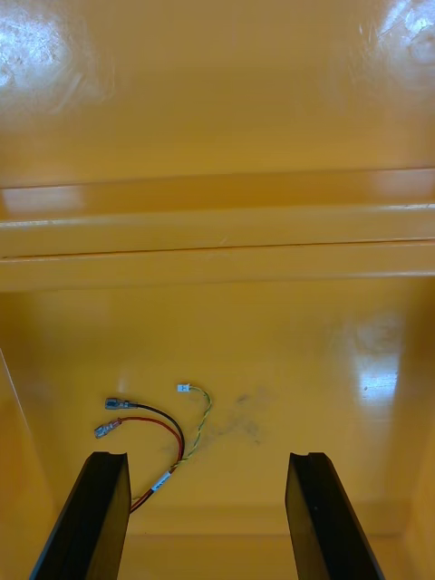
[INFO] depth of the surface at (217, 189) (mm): 173
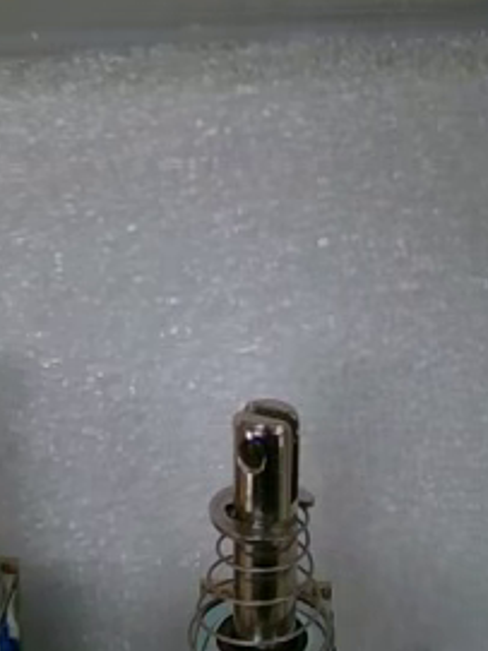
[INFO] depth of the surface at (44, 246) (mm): 95
